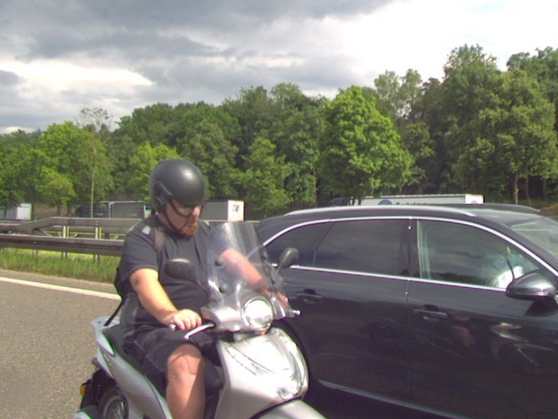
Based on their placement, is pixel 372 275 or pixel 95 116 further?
pixel 95 116

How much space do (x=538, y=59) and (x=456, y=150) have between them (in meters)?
13.0

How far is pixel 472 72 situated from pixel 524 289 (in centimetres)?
7189

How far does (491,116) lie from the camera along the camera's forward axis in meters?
55.5

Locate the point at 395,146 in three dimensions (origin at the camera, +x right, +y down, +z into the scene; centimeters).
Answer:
(834, -438, 4615)

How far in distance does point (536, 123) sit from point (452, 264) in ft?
183

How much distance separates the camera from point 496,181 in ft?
185

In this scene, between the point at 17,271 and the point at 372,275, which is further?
the point at 17,271

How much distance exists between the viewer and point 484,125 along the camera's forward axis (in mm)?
57822

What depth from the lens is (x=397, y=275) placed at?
413 centimetres

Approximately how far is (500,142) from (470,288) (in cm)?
5310

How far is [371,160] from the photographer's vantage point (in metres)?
43.4

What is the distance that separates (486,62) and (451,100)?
858 centimetres

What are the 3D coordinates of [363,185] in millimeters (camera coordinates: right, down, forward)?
(5922, -1639, 45048)

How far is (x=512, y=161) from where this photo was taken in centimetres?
5412

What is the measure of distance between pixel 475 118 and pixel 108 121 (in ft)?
127

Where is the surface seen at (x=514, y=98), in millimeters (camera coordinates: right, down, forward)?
(21040, -9550, 57468)

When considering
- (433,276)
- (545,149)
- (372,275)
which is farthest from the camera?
(545,149)

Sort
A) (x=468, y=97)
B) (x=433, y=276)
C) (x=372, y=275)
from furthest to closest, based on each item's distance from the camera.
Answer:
1. (x=468, y=97)
2. (x=433, y=276)
3. (x=372, y=275)

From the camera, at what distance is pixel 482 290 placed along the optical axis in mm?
4712

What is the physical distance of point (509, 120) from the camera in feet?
182

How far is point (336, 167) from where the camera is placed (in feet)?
154

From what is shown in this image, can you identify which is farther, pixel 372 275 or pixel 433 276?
pixel 433 276
